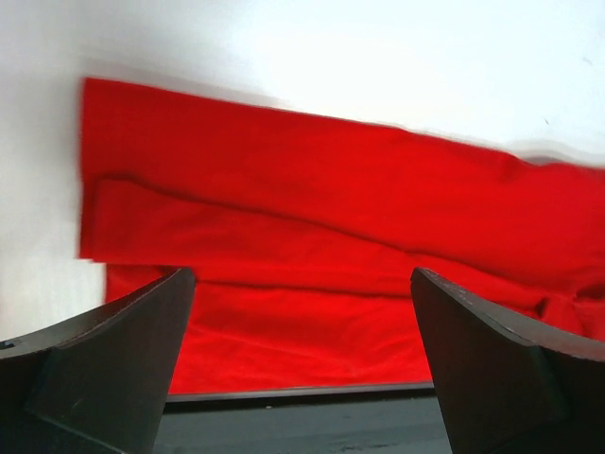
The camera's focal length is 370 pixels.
Estimate how far from the lens the point at (218, 111) is. Answer in centimeters. A rough figure will do. Answer: 19 centimeters
Estimate how far from the lens the point at (225, 358) is. Answer in centimeters. A rough figure will do. Answer: 27 centimeters
Estimate how far from the lens the red t-shirt at (312, 218) is. Answer in centimeters. A rough figure will do. Answer: 23 centimeters
Estimate how far from the lens the point at (146, 315) is. Answer in centimeters. A rough figure will do. Answer: 11 centimeters
Estimate how far from the lens the point at (55, 61) is. Answer in centimeters. A rough figure will do. Answer: 17 centimeters
Estimate how far from the lens the point at (589, 209) is. Answer in centimeters. A rough figure will do. Answer: 28 centimeters
How much further away from here is the point at (163, 437) than the point at (187, 110) in centimeters? A rough figure will do. Answer: 10 centimeters
